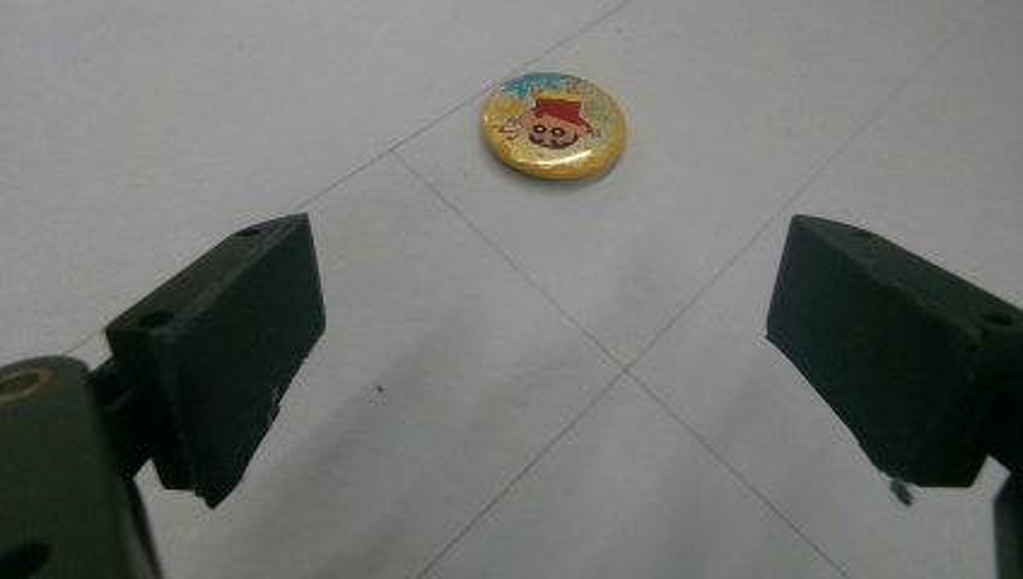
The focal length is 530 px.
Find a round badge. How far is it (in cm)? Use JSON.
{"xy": [551, 117], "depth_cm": 15.6}
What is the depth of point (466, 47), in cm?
17.9
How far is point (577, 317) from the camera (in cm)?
13.5
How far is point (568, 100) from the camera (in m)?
0.160
